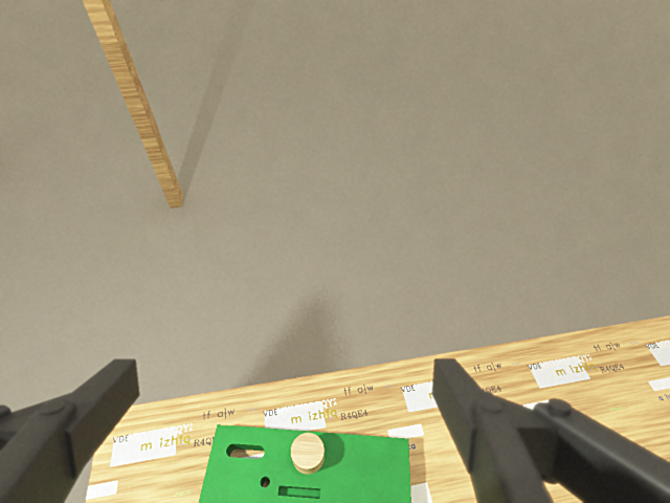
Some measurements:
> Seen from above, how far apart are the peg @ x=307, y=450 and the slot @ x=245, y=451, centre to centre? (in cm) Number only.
7
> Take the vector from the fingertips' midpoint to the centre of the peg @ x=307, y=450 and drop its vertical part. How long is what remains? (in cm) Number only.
6
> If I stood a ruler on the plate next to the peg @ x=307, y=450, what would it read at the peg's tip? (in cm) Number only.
3
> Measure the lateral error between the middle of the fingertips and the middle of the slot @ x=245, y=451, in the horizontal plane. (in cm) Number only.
10
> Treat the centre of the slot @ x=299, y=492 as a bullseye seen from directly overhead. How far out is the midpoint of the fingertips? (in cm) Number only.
3
